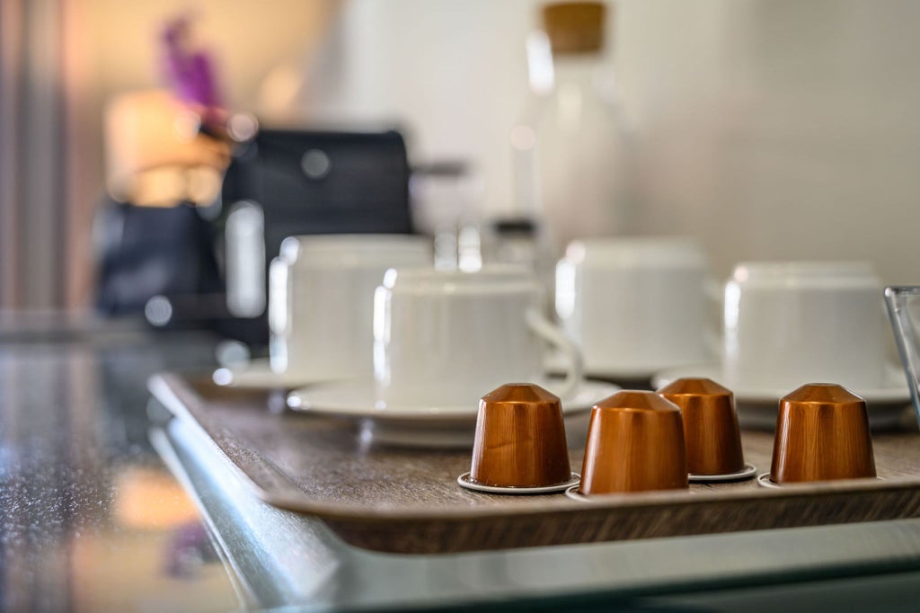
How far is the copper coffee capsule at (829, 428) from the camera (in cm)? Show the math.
Edges: (770, 464), (875, 464)
Actual size ≈ 4.1 cm
Apparent size = 875 - 770 = 105 px
Focal length ≈ 1080 px
Distance from the camera = focal length * actual size / apparent size = 1080 * 4.1 / 105 = 42.2 cm
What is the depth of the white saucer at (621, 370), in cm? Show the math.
Edges: (546, 362), (715, 362)
Actual size ≈ 12.4 cm
Apparent size = 715 - 546 = 169 px
Distance from the camera = focal length * actual size / apparent size = 1080 * 12.4 / 169 = 79.2 cm
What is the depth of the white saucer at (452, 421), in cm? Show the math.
Edges: (287, 394), (615, 392)
Actual size ≈ 17.7 cm
Apparent size = sqrt((615 - 287)^2 + (394 - 392)^2) = 328 px
Distance from the camera = focal length * actual size / apparent size = 1080 * 17.7 / 328 = 58.3 cm
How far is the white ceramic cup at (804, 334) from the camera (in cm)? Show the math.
Edges: (723, 325), (886, 325)
Actual size ≈ 9.1 cm
Apparent size = 886 - 723 = 163 px
Distance from the camera = focal length * actual size / apparent size = 1080 * 9.1 / 163 = 60.3 cm
